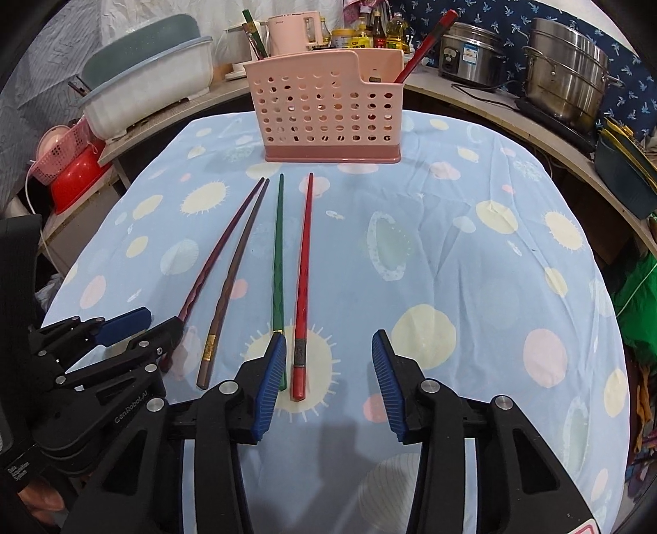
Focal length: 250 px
the point at 207,304 depth (from camera) ... 18.7 centimetres
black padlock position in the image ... not in this picture
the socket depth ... not visible
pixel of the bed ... not visible
pixel of the pink perforated utensil holder ... 328,110
